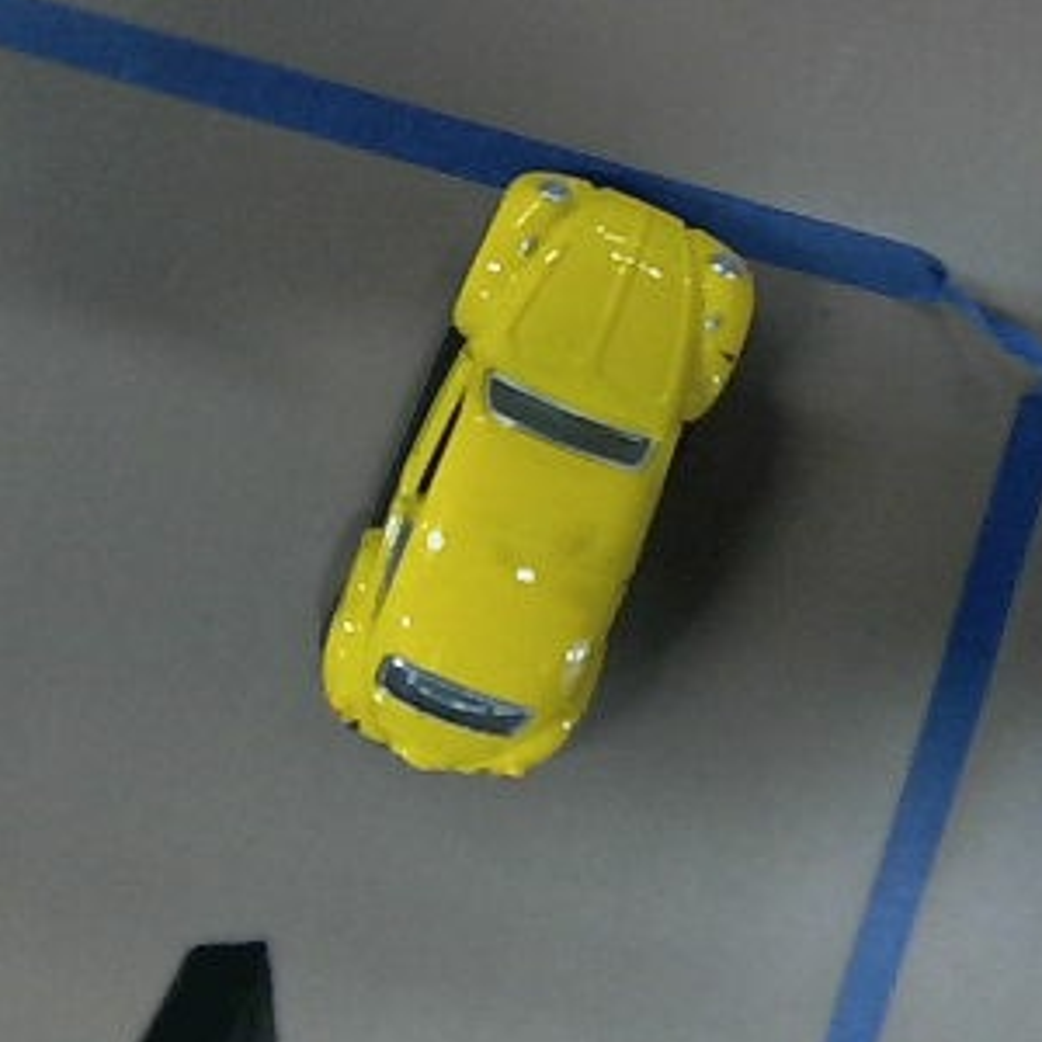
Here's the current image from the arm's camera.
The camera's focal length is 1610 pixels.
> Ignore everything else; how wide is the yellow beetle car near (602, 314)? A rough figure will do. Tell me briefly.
The yellow beetle car near (602, 314): about 0.04 m.
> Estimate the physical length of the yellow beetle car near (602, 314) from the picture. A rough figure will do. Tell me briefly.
Roughly 0.10 m at its longest.
